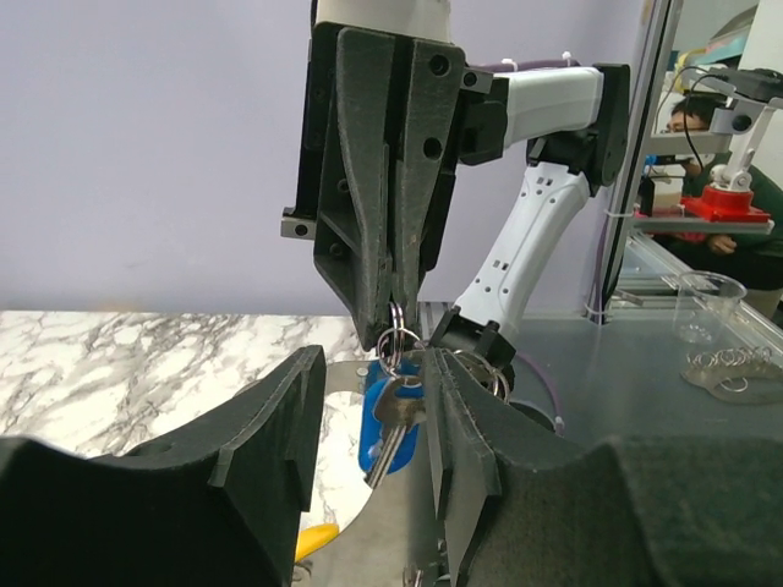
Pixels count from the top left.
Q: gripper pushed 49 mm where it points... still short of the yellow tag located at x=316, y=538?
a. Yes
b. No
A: b. No
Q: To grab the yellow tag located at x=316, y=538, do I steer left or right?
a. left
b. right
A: a. left
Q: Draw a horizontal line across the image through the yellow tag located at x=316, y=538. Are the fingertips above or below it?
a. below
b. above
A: b. above
